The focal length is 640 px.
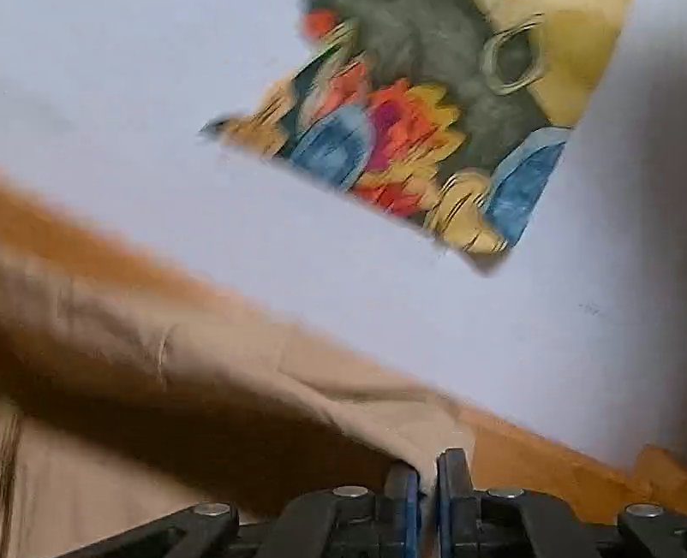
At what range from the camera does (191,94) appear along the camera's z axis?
461 millimetres

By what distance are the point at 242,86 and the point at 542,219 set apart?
242mm

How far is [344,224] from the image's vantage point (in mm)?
460

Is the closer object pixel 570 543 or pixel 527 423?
pixel 570 543

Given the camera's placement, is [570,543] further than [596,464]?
No

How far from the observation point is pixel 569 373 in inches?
17.79

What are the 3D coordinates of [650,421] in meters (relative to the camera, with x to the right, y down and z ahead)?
(0.236, 0.110, 0.446)

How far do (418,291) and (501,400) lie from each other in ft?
0.334

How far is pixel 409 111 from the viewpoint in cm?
45.0

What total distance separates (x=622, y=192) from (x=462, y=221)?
0.123 metres

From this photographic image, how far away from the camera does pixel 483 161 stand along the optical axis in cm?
44.9

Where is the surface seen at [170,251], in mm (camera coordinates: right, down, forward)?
(-129, -21, 466)

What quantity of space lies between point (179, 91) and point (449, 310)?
10.29 inches

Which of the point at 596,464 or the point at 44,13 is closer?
the point at 596,464

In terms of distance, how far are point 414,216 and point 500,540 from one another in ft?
1.231

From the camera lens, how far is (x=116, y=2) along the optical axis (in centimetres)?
46.0

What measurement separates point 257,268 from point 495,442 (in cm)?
20.8

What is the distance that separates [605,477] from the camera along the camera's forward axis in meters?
0.387

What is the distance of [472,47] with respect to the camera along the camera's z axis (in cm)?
44.1

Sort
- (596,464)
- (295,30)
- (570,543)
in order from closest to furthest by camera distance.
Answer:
1. (570,543)
2. (596,464)
3. (295,30)

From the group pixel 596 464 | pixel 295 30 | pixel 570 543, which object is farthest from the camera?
pixel 295 30

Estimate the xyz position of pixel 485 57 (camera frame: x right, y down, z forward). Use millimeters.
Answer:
(100, -163, 441)

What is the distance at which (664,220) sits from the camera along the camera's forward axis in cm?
43.8
